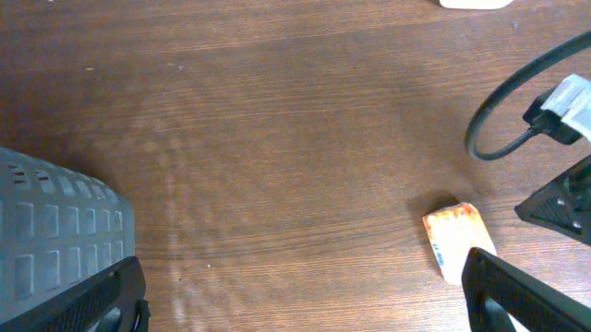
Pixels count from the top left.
Input: Identify whether the grey perforated basket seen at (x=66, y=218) is left or right of the gripper in the image.
Output: Left.
Input: remaining end effector advance to the grey perforated basket?
Output: Around 126 mm.
